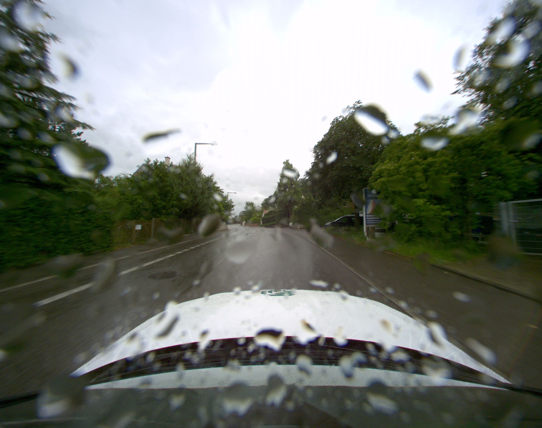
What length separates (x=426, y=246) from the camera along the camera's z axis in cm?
658

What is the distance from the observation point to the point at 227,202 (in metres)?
37.4

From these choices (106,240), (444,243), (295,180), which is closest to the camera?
(444,243)

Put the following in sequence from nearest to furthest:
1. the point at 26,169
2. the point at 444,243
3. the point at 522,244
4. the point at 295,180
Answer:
1. the point at 26,169
2. the point at 522,244
3. the point at 444,243
4. the point at 295,180

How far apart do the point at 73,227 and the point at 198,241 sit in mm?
6024

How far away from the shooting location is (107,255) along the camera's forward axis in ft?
25.8

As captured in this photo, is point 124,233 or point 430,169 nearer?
point 430,169

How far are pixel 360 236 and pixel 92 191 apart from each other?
38.6 feet

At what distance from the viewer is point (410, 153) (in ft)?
27.0

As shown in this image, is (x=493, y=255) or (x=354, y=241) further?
(x=354, y=241)

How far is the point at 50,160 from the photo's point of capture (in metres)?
6.14

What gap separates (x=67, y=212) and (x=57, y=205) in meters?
0.33

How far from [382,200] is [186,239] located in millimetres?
11754

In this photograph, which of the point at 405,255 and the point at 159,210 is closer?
the point at 405,255

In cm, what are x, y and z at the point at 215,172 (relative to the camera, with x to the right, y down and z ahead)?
(-528, -348, 1796)

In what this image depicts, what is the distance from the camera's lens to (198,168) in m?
15.1

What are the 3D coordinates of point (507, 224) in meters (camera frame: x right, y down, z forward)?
(7.31, 0.35, 6.37)

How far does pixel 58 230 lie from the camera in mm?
6471

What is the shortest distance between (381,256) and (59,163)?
11.0m

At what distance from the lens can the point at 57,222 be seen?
6448 millimetres

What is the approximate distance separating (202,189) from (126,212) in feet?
16.3

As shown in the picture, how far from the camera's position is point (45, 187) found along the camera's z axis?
6.93 meters

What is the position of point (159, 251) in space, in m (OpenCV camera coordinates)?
(-4.92, 1.64, 8.64)
